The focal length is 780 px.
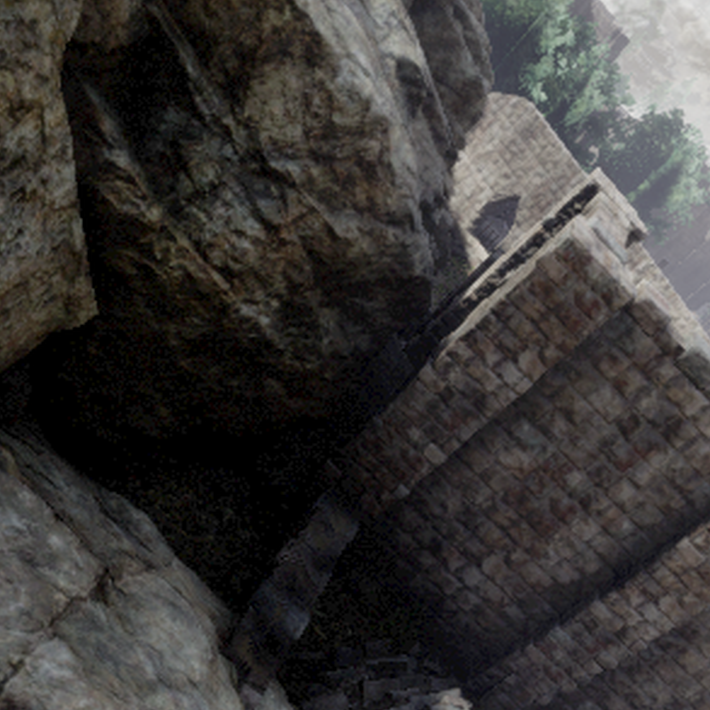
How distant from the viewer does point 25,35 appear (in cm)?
822

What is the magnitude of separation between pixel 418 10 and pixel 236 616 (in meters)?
15.4

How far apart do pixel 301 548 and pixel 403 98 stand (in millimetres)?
8335

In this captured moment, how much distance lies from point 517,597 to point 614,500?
110 inches

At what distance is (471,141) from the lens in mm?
37710

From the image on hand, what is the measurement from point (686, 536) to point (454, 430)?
4.30 m

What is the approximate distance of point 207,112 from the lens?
10900 millimetres

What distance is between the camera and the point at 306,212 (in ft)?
37.2

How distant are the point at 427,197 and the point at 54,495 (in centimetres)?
957

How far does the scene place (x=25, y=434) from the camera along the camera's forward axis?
10.7 metres

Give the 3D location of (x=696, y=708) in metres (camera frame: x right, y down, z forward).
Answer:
(6.59, 6.83, 13.32)

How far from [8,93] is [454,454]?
26.1ft

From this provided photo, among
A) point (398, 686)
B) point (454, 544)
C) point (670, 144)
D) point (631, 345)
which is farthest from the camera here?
point (670, 144)

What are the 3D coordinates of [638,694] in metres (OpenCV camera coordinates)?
(5.49, 6.59, 13.61)

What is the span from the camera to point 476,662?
573 inches

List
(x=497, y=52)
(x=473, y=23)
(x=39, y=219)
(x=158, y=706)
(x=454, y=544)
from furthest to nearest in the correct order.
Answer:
1. (x=497, y=52)
2. (x=473, y=23)
3. (x=454, y=544)
4. (x=39, y=219)
5. (x=158, y=706)

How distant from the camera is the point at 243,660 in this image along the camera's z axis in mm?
9837

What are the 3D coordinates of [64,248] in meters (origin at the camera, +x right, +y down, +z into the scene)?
(-2.98, -1.05, 9.30)

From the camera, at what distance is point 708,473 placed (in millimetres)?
11711

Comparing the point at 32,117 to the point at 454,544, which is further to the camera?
the point at 454,544

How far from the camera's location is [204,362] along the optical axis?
1219 cm

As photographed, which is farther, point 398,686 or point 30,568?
point 398,686

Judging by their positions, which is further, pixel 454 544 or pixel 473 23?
pixel 473 23
